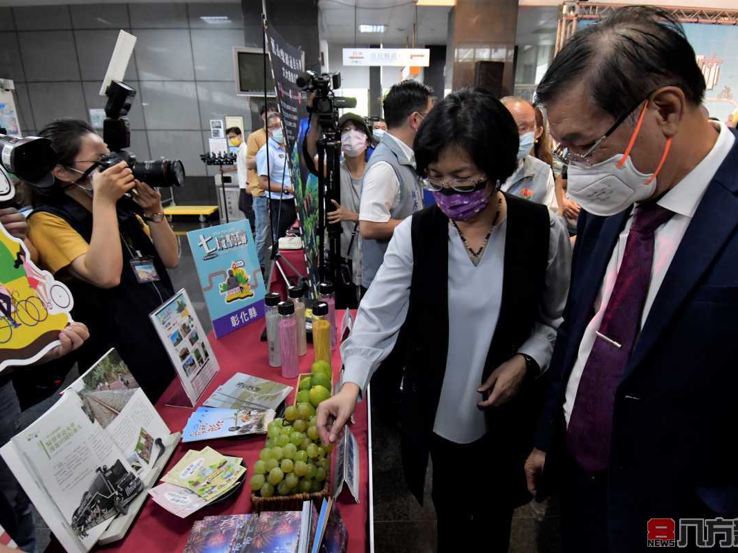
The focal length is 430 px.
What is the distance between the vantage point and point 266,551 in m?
0.75

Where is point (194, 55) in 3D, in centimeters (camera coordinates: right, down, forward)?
(-317, -401, 781)

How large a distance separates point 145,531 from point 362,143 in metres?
2.70

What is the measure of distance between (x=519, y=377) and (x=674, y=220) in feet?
1.74

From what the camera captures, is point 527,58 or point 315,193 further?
point 527,58

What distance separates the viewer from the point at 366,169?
226 cm

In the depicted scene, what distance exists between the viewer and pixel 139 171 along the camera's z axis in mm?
1451

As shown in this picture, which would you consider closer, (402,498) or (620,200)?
(620,200)

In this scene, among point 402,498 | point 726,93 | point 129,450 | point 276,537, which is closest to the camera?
point 276,537

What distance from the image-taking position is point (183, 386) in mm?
1231

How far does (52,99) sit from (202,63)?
9.52 feet

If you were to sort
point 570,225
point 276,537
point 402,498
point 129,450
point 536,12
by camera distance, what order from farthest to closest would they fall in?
point 536,12
point 570,225
point 402,498
point 129,450
point 276,537

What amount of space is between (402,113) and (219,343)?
151cm

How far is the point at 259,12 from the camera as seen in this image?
7.06m

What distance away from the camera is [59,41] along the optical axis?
7.80 metres

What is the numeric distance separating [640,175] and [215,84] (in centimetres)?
858

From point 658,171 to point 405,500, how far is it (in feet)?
5.91

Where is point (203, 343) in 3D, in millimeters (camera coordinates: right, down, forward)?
(-526, 213, 1369)

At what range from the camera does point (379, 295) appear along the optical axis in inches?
48.0

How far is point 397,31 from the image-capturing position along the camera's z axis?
9.93 m

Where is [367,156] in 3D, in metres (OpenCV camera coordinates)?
(-0.01, -0.97, 3.45)

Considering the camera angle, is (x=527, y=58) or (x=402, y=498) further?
(x=527, y=58)

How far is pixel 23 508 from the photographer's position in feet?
4.47
